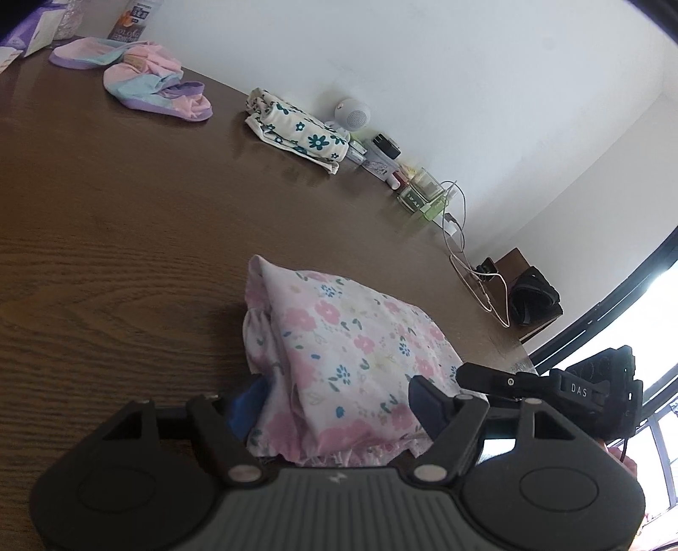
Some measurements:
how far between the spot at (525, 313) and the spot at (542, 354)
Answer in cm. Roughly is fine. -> Roughly 43 cm in a straight line.
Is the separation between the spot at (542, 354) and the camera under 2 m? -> Yes.
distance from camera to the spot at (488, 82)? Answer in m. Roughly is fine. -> Estimated at 0.69 m.
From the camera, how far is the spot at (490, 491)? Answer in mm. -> About 49 mm.
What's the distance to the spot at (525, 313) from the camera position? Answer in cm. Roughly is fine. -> The spot at (525, 313) sits about 121 cm away.
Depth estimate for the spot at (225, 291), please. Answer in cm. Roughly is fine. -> 19 cm, roughly.
